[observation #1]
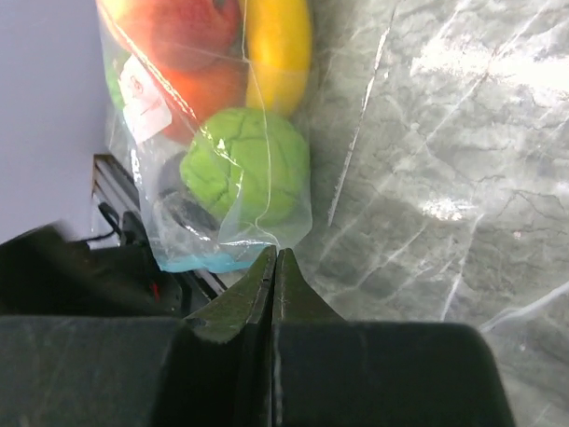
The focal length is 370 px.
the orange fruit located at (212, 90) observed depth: 7.6 inches
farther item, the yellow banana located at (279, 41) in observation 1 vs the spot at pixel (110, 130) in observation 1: the spot at pixel (110, 130) in observation 1
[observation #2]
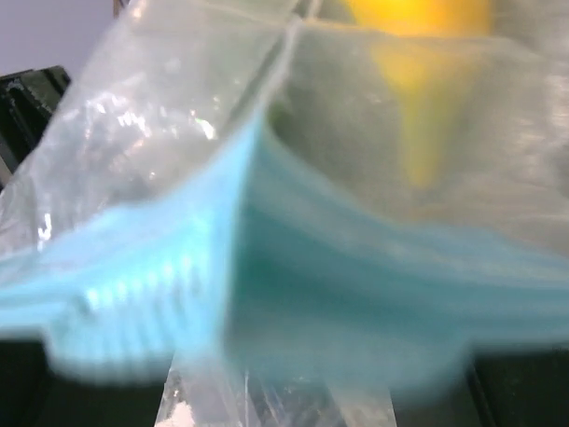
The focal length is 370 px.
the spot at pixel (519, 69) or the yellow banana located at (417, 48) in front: the spot at pixel (519, 69)
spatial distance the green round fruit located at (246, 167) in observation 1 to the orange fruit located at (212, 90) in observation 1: 1.8 inches
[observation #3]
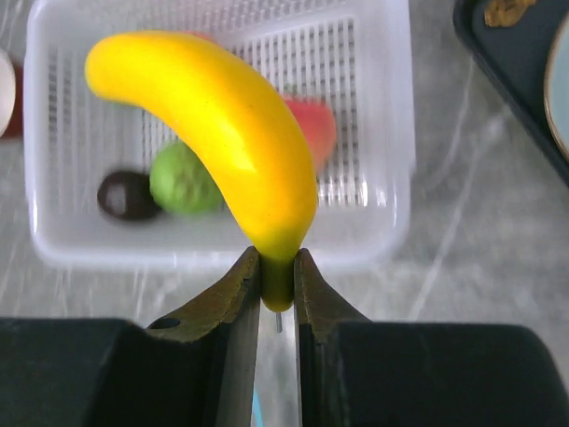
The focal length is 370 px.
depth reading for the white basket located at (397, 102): 9.1 inches
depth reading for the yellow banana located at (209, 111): 4.6 inches
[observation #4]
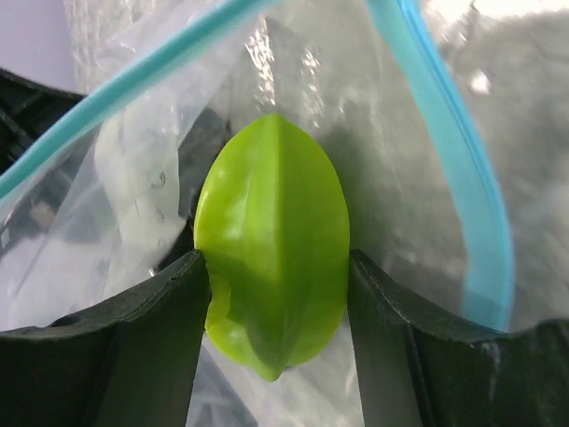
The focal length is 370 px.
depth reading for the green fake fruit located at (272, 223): 4.6 inches
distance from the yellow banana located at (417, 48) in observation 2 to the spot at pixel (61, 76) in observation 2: 6.3 inches
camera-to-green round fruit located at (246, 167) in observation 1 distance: 7.4 inches
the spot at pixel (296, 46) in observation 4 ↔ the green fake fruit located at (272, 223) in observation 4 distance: 3.2 inches
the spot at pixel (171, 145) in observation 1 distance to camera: 7.8 inches
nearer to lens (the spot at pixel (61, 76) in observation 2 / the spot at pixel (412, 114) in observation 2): the spot at pixel (412, 114) in observation 2
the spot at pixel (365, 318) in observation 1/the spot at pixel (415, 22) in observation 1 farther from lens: the spot at pixel (365, 318) in observation 1
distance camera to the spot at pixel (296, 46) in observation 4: 6.0 inches
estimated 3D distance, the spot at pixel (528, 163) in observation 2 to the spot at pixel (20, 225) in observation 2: 7.6 inches
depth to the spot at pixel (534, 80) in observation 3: 11.1 inches
